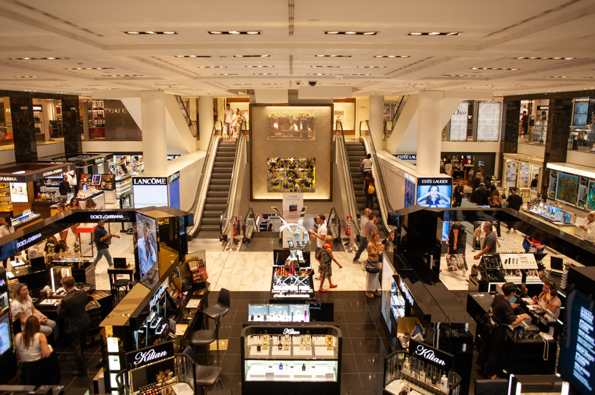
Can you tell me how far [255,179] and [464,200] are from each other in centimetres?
889

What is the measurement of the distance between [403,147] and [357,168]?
263cm

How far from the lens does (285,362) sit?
17.1ft

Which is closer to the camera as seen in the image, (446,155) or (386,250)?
(386,250)

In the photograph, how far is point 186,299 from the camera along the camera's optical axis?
7062 mm

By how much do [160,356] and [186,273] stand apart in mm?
2475

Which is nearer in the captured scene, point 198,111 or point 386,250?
point 386,250

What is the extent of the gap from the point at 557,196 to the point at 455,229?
8.32m

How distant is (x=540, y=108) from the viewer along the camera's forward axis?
67.8ft

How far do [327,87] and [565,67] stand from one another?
5459 mm

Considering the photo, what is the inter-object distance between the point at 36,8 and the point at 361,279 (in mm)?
8066

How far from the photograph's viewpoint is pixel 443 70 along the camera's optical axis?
6.98 m

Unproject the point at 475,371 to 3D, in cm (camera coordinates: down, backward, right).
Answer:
(257, -618, 262)

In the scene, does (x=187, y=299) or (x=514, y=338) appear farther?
(x=187, y=299)

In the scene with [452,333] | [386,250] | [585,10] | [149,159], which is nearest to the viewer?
[585,10]

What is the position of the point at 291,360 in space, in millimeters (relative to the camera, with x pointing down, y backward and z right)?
(2033, -5223, -72)

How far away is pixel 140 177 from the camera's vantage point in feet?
40.3

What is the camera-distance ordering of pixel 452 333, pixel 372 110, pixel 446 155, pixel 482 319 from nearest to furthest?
pixel 452 333
pixel 482 319
pixel 372 110
pixel 446 155

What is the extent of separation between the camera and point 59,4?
2.92 metres

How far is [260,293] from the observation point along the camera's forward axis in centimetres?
884

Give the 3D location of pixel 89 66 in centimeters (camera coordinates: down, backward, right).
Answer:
(-203, -649, -322)

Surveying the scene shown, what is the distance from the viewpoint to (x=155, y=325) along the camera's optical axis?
5.70 meters

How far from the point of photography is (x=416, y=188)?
38.5ft
